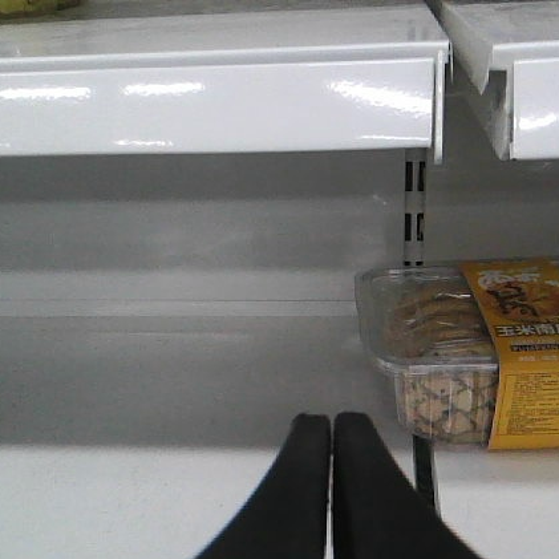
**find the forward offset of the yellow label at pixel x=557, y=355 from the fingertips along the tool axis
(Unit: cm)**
26.2

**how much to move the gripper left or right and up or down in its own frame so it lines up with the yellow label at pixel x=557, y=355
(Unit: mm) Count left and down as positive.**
(-145, 108)

